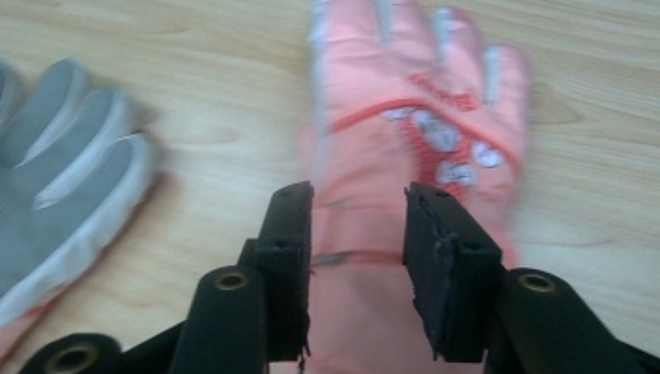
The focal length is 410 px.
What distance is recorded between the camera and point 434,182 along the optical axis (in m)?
0.154

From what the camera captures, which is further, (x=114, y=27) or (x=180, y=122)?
(x=114, y=27)

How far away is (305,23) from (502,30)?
0.114 metres

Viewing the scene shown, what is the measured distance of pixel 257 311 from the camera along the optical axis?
6.3cm

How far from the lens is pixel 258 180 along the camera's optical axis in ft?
0.667

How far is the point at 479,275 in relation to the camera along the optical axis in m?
0.073

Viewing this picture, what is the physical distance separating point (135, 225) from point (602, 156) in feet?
0.754

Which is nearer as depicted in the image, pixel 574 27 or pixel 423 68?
pixel 423 68

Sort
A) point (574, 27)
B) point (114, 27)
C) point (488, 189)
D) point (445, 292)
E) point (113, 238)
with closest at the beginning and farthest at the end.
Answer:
1. point (445, 292)
2. point (488, 189)
3. point (113, 238)
4. point (574, 27)
5. point (114, 27)

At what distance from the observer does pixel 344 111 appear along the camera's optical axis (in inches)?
6.25

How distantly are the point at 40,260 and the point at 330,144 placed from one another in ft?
0.423

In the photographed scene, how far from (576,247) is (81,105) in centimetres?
24.3

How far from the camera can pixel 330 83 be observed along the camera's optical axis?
16.3 cm

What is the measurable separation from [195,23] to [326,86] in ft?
0.456

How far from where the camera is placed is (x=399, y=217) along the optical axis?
12.8 centimetres

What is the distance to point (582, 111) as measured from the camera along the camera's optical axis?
0.212m

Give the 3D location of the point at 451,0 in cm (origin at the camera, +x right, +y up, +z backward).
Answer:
(7.3, 11.2, -25.0)

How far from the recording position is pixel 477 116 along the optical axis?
6.80 inches

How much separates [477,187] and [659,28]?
0.167 metres

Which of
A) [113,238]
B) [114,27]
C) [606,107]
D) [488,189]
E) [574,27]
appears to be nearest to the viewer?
[488,189]

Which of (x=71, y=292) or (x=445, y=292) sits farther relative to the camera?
(x=71, y=292)

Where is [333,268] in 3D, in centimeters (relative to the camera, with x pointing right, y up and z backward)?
(0.1, -2.4, -12.1)

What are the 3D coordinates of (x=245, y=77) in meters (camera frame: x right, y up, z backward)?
(-0.048, 0.062, -0.233)
